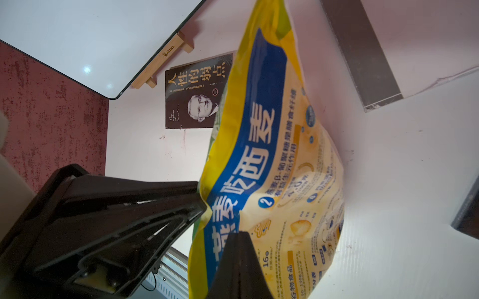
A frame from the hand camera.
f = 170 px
distance left right from fingers to the dark portrait book at pixel x=195, y=82? I need it in millimeters. Positive means right. -102
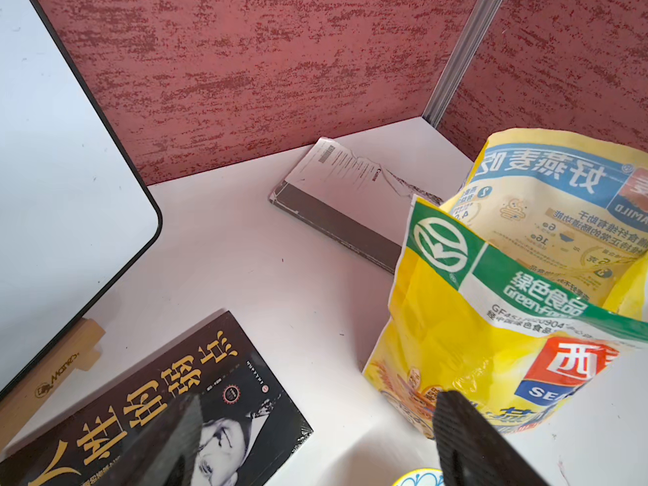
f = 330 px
distance left right from fingers to the oat bag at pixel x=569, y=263? I need it in millimeters. Use signs: + is right. 179
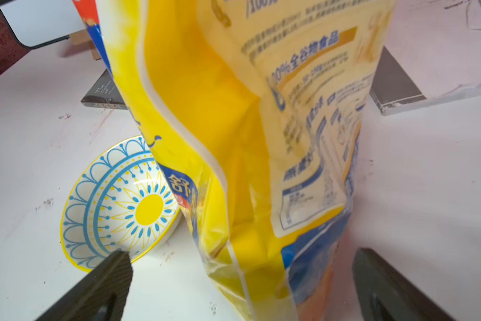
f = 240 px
distance left right from fingers to the dark book at pixel x=104, y=97? I need it in millimeters. Positive means right. -219
